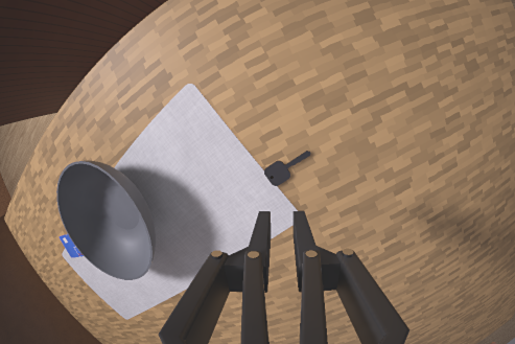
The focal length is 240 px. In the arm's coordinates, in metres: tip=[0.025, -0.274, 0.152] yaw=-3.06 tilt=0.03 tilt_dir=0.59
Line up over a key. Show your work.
Key: at (282, 169)
Where the gripper would land: (284, 159)
Gap right in the picture ≈ -0.003 m
Gap up in the picture ≈ -0.011 m
Picture right, in the arm's axes = (cos(yaw), sin(yaw)) = (cos(-3.06), sin(-3.06)) = (-0.997, -0.082)
Picture up, in the arm's axes = (-sin(yaw), cos(yaw)) = (0.082, -0.997)
Move = gap right × picture right + gap up × picture up = -0.003 × (-0.997, -0.082) + (-0.011) × (0.082, -0.997) = (0.002, 0.011) m
Target = tip + move = (0.025, -0.274) + (0.002, 0.011) = (0.027, -0.263) m
Distance to move = √(0.002² + 0.011²) = 0.011 m
Lined up before moving (within 0.02 m)? 0.011 < 0.02, so yes
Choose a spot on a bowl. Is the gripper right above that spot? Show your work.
Bowl: at (107, 219)
Where the gripper would land: (284, 159)
Gap right in the picture ≈ -0.280 m
Gap up in the picture ≈ -0.091 m
Picture right, in the arm's axes = (cos(yaw), sin(yaw)) = (cos(-3.06), sin(-3.06)) = (-0.997, -0.082)
Picture up, in the arm's axes = (-sin(yaw), cos(yaw)) = (0.082, -0.997)
Move = gap right × picture right + gap up × picture up = -0.280 × (-0.997, -0.082) + (-0.091) × (0.082, -0.997) = (0.272, 0.114) m
Target = tip + move = (0.025, -0.274) + (0.272, 0.114) = (0.297, -0.160) m
Distance to move = √(0.272² + 0.114²) = 0.295 m
Lined up (within 0.02 m)? 0.295 ≥ 0.02, so no
